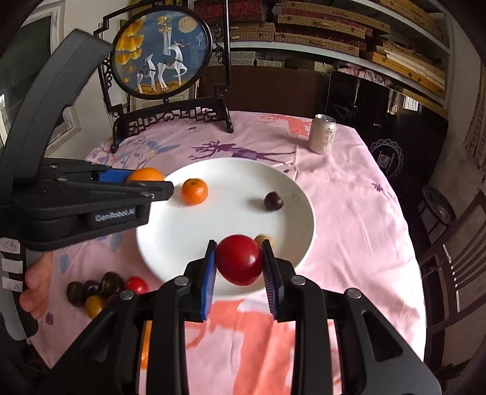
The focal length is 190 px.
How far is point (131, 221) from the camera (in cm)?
9.2
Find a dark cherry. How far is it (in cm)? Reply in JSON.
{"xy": [274, 202], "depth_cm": 27.6}
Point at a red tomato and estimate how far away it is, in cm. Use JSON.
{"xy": [238, 259], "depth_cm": 10.2}
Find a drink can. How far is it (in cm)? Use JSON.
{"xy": [323, 126], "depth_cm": 38.6}
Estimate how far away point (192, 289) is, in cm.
7.3
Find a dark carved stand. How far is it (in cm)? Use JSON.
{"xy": [211, 108], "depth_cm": 53.6}
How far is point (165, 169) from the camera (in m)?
0.377
